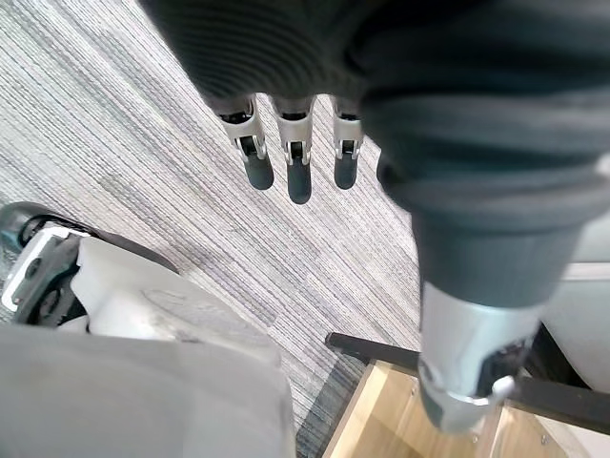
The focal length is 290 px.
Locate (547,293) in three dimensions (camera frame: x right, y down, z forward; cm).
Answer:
(4.6, 1.1, 5.6)

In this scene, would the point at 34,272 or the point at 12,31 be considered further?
the point at 12,31

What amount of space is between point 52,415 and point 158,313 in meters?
0.054

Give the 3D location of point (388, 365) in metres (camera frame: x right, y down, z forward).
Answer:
(0.099, 0.166, 0.373)

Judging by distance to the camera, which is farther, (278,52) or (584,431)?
(584,431)

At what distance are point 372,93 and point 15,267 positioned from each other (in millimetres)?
280

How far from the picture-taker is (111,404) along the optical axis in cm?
7.3

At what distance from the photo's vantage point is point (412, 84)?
1.82 inches

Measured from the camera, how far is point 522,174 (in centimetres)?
4.6

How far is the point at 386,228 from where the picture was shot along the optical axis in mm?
606

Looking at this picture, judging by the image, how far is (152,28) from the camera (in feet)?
1.398

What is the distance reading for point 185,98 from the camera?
0.435m

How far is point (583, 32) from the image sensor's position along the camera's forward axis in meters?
0.035

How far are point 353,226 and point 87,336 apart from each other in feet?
1.645

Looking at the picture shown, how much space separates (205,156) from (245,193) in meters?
0.081

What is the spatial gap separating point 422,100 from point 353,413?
1.368 ft

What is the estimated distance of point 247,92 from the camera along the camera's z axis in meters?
0.086

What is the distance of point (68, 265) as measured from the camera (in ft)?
0.507

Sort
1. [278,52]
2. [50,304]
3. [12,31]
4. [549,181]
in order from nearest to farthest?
[549,181] → [278,52] → [50,304] → [12,31]

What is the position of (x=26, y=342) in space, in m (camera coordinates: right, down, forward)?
(-0.076, 0.027, 0.075)

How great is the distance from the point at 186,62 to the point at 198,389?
0.096 metres

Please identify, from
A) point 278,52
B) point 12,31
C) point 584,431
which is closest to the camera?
point 278,52

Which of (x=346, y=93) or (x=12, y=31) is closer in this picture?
(x=346, y=93)
